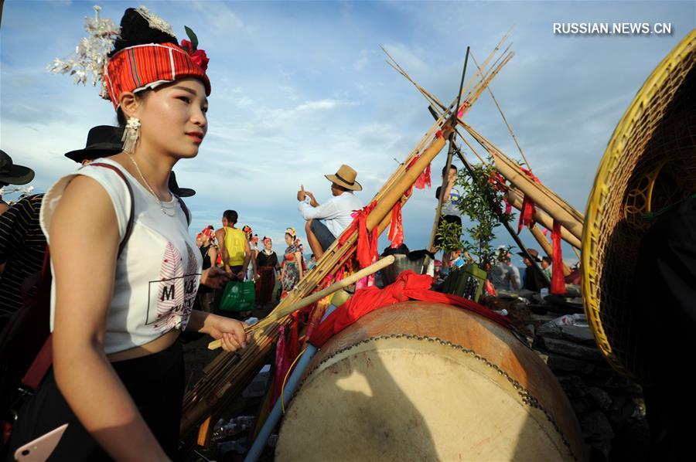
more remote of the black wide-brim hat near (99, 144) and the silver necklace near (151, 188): the black wide-brim hat
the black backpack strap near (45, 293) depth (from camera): 916 mm
